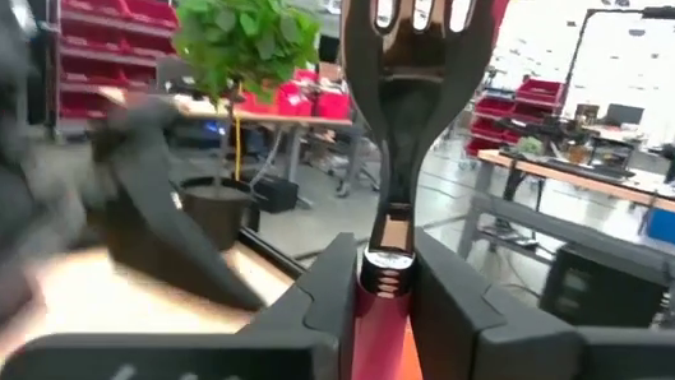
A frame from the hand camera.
Query: For this image, determine the depth of the spot at pixel (1, 228). (in metres) Reply in plain English.
Result: Estimated at 0.13 meters.
Query: which is nearer, the spot at pixel (346, 182) or the spot at pixel (314, 97)
Reply in plain English.
Result: Pretty sure it's the spot at pixel (314, 97).
Query: Is the spot at pixel (116, 314) less than 0.2 meters out from the lens? True or false?
Result: False
Query: please estimate depth for the spot at pixel (83, 21)
(in metres) Reply in plain English.
Result: Roughly 3.23 meters from the viewpoint.
Query: how far away is the spot at pixel (246, 33) from the camera in this shot
(in metres) Reply in plain English.
Result: I'd estimate 0.49 meters.
